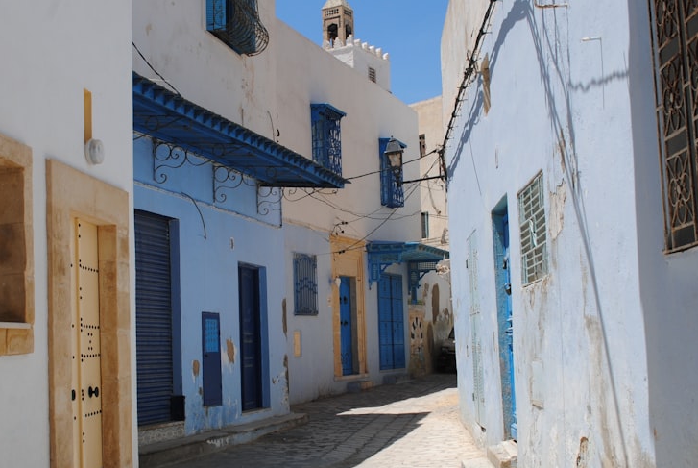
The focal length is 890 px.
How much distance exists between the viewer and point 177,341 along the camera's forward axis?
11.2 m

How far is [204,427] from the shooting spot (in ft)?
38.4

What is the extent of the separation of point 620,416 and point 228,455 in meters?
7.36

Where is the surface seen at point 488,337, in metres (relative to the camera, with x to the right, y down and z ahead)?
(1.51, 1.13, 9.69)

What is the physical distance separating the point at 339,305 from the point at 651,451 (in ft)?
55.7

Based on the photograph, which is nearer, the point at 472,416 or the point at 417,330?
the point at 472,416

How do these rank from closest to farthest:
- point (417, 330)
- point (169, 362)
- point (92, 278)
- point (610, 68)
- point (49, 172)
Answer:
1. point (610, 68)
2. point (49, 172)
3. point (92, 278)
4. point (169, 362)
5. point (417, 330)

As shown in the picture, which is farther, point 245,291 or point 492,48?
point 245,291

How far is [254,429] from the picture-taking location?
40.5ft

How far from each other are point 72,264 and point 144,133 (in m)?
4.75

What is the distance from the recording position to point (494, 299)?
29.6 ft

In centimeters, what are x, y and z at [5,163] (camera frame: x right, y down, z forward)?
(-186, -38, 474)

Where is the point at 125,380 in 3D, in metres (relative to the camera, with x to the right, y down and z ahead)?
(-1.60, 1.04, 6.28)

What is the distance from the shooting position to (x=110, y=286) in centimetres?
626

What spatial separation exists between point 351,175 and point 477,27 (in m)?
13.0

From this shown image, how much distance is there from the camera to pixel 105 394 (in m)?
6.18

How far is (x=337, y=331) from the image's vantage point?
20518 mm

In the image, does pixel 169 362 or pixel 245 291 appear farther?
pixel 245 291

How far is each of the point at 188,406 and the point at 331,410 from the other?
18.2 feet

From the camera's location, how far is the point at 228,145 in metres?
11.6

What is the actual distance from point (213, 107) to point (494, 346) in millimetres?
5933

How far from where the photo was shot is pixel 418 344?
2526 cm

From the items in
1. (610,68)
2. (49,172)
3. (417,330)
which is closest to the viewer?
(610,68)
